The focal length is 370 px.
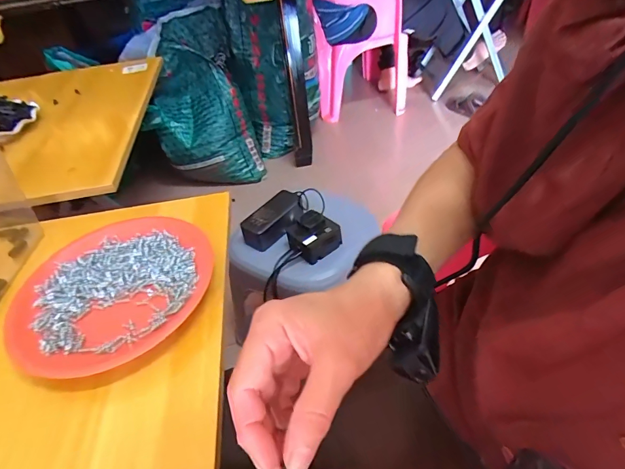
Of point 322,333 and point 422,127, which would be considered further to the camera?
point 422,127

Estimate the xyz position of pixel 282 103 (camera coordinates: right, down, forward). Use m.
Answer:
(-0.113, -0.494, 1.398)

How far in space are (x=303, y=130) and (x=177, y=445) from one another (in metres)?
1.281

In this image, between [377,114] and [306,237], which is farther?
[377,114]

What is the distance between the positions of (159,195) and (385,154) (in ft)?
3.606

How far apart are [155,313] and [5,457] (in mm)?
155

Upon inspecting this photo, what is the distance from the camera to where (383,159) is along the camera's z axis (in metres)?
1.894

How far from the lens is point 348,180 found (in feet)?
6.029

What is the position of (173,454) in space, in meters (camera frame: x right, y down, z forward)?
(-0.106, 0.168, 0.283)

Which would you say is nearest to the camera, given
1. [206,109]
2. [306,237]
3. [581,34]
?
[581,34]

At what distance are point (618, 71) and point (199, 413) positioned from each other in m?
0.360

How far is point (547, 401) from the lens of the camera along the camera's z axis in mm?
247

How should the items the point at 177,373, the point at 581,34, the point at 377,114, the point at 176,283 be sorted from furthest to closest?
the point at 377,114, the point at 176,283, the point at 177,373, the point at 581,34

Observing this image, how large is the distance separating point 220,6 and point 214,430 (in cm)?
129.2

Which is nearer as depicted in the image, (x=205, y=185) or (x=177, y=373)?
(x=177, y=373)

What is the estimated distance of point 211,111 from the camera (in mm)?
1296

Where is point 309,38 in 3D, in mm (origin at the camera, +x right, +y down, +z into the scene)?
(-11, -669, 1274)

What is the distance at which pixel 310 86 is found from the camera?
1.376 m

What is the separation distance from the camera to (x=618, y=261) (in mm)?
210

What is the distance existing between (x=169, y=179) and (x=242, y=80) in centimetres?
46.4

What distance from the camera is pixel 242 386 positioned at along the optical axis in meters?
0.201

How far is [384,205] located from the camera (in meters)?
1.917

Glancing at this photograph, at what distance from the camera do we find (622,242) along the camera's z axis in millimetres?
209
